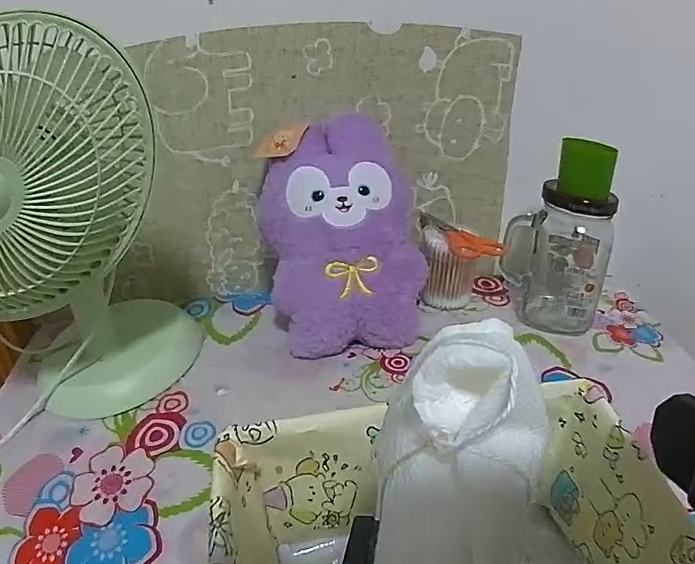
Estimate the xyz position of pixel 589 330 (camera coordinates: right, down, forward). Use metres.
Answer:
(0.245, 0.041, 0.464)

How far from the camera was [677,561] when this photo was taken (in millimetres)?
150

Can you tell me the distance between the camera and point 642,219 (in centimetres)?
56.4

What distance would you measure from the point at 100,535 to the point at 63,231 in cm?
19.6

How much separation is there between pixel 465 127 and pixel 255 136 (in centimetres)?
21.1

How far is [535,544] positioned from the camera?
0.799ft

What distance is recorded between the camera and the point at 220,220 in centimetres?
51.3

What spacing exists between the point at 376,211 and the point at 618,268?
369 millimetres

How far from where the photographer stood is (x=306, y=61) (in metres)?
0.454

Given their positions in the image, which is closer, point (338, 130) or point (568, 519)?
point (568, 519)

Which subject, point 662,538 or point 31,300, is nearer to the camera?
point 662,538

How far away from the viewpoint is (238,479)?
206mm

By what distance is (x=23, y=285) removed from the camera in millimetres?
284

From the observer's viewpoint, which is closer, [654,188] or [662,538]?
[662,538]

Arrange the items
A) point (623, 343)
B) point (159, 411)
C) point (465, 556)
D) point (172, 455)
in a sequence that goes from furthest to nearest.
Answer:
point (623, 343) → point (159, 411) → point (172, 455) → point (465, 556)

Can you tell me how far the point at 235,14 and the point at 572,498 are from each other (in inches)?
19.08

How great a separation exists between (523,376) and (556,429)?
0.192 metres

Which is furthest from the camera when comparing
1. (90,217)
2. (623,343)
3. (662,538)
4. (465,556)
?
(623,343)

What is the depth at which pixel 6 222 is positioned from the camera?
0.255 metres

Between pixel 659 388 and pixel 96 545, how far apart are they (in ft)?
1.538

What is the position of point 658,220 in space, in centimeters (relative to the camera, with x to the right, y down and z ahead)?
(39.9, -10.3, 56.5)

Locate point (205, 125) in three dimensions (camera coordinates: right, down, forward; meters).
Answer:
(-0.142, -0.161, 0.469)

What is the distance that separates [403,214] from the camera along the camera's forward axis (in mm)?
443
